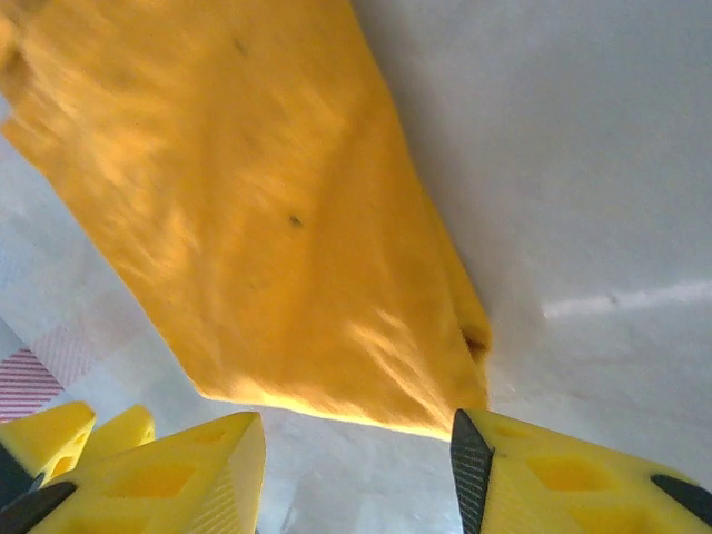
Input: What depth would a depth sensor at the camera report for pixel (535, 357)? (Unit: cm)
Output: 14.6 cm
Input: Looking at this photo, what's the depth of pixel (105, 164)? (Unit: cm)
Output: 19.3 cm
Input: How far does pixel (41, 185) lie from the point of view of this shot? (Unit: cm)
Output: 28.2 cm
Input: Which one is more distant from the lens: pixel (38, 206) or pixel (282, 151)?
Output: pixel (38, 206)
Input: How far are pixel (105, 164) and pixel (38, 206) from each other? (Unit: cm)
Output: 15.7 cm
Input: Depth order question: does pixel (78, 102) come after pixel (365, 228) going away from the camera?
Output: yep
Input: Estimate the distance that separates pixel (535, 357) and pixel (282, 151). (Unit: cm)
Output: 10.7 cm
Input: Please compute the straight-line distance between pixel (365, 228) and pixel (41, 185). (Unit: cm)
Output: 25.8 cm
